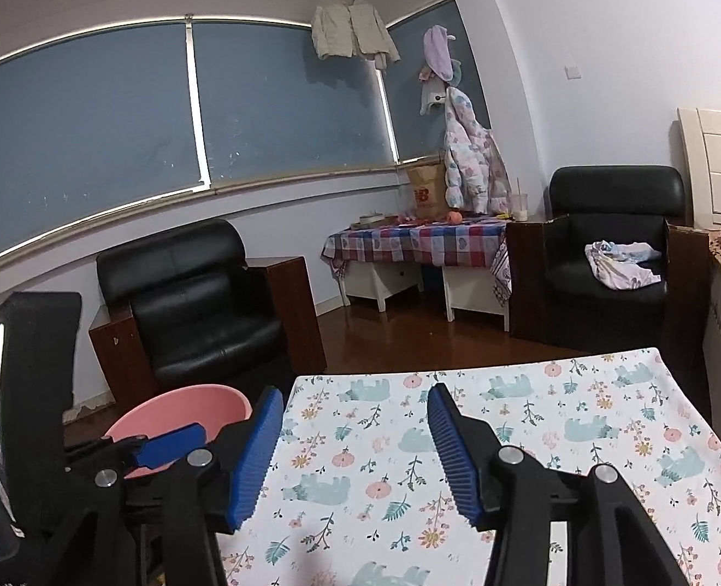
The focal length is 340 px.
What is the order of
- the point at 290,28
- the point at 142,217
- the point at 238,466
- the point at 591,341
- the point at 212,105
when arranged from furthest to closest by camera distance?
the point at 290,28 > the point at 212,105 > the point at 142,217 > the point at 591,341 > the point at 238,466

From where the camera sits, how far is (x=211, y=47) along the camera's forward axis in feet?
5.04

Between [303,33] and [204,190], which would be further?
[303,33]

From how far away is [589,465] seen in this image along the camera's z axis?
22.2cm

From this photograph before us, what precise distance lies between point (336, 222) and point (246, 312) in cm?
112.7

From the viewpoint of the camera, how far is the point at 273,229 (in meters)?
2.03

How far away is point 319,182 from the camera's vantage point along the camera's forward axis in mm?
2180

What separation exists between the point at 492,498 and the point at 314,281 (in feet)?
7.39

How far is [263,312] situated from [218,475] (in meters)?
1.35

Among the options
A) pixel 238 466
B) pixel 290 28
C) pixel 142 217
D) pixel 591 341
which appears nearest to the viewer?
pixel 238 466

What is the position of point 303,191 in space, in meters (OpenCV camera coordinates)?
(-0.367, -0.667, 2.111)

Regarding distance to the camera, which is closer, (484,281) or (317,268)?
(484,281)

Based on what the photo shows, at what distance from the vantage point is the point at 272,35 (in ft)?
5.83

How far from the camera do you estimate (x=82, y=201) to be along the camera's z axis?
4.101 ft

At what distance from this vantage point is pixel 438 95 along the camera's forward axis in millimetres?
1772

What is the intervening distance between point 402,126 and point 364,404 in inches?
100.82

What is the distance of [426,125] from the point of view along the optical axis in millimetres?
2302

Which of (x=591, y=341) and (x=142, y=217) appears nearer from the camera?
(x=591, y=341)

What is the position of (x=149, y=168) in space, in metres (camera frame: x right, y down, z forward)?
(-1.134, -0.687, 1.475)

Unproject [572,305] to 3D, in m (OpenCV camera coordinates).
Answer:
(0.848, 0.040, 1.154)

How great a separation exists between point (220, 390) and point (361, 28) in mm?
2416

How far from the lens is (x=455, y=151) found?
166.9 centimetres

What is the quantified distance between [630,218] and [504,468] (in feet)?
5.78
